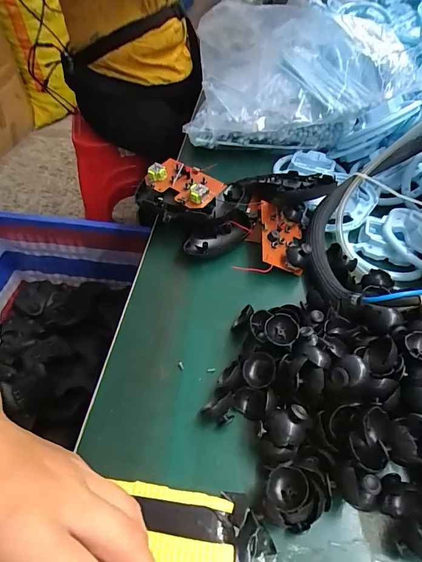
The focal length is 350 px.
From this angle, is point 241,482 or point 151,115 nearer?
point 241,482

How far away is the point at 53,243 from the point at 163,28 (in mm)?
665

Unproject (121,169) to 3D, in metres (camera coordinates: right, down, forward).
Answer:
(-0.301, -0.374, 1.191)

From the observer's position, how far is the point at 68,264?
1133 millimetres

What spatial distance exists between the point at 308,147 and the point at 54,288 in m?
0.938

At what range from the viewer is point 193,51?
42.52 inches

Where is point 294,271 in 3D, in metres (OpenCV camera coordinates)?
(0.089, -0.010, 0.376)

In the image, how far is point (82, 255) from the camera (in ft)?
3.545

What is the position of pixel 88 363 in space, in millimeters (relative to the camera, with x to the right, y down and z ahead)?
(-345, 232, 994)

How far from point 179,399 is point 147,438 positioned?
0.039 meters

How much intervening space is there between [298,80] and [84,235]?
73.1cm

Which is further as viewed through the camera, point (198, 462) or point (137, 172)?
point (137, 172)

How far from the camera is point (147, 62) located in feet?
3.197

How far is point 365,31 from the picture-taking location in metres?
0.472

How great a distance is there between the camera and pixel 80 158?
3.822 ft

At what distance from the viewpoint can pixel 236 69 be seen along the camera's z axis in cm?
65.1

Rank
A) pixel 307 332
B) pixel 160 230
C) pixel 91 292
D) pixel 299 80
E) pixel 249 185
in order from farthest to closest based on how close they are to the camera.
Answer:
pixel 91 292, pixel 299 80, pixel 249 185, pixel 160 230, pixel 307 332

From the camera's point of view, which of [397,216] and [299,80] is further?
[299,80]

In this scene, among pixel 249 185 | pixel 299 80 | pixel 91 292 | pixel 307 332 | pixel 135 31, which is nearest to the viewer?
pixel 307 332

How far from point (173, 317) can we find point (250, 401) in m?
0.118

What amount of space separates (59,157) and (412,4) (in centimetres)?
207.4

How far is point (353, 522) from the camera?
0.234m

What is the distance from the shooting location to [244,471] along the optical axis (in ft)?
0.835
